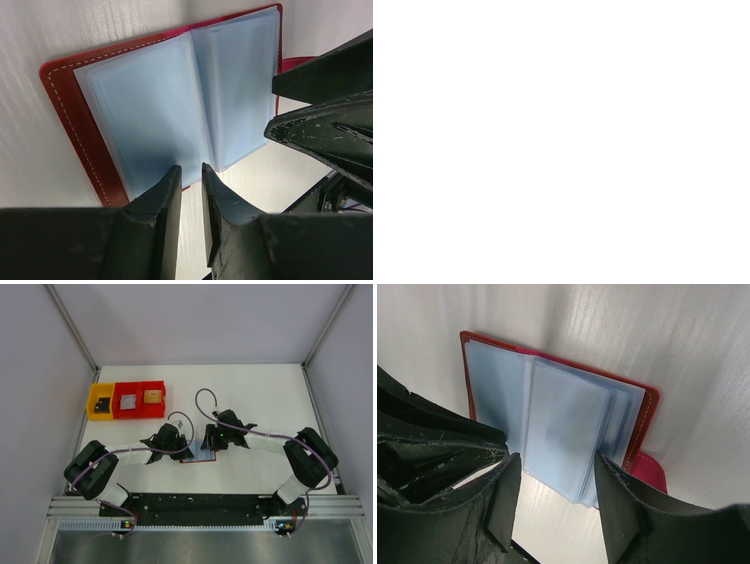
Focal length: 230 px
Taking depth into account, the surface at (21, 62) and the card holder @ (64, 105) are 2.1 centimetres apart.
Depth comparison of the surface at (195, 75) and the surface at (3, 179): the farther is the surface at (195, 75).
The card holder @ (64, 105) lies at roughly 9.7 centimetres from the camera.
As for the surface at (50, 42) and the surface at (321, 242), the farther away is the surface at (50, 42).
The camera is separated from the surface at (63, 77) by 9.3 centimetres.
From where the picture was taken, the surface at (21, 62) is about 8.6 centimetres away.
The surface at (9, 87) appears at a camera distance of 8.6 centimetres.
